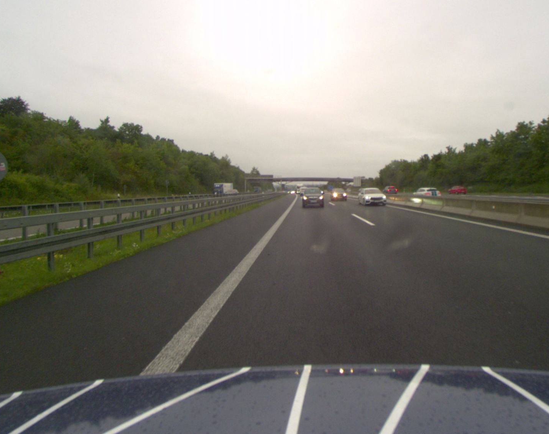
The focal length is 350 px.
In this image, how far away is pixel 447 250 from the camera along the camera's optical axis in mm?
8428

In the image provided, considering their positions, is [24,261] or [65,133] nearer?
[24,261]

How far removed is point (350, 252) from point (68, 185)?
33.5 meters

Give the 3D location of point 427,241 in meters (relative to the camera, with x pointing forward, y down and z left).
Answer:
(9.92, 0.71, -4.58)

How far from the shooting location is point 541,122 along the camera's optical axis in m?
49.9

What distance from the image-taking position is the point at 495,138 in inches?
2407

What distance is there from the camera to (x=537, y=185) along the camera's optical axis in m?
47.8

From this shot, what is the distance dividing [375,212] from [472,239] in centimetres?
1129

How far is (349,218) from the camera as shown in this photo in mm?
18023

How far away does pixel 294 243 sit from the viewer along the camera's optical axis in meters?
10.5

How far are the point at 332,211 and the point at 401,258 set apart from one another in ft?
53.1

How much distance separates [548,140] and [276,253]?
61.6m

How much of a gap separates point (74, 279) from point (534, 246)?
415 inches

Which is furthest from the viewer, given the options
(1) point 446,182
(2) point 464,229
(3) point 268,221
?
(1) point 446,182

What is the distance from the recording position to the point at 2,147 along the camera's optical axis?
183 feet

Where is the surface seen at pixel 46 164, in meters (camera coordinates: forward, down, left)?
(56.82, -8.19, 34.33)

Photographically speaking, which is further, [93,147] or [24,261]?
[93,147]

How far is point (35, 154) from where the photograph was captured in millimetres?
54425

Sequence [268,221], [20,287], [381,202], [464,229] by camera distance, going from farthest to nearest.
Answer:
[381,202] → [268,221] → [464,229] → [20,287]

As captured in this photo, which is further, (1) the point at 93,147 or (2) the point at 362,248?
(1) the point at 93,147

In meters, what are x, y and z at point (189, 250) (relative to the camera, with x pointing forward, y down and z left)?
(10.26, 0.92, 2.29)

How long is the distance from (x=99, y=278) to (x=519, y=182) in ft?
207

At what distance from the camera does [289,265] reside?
7720 mm
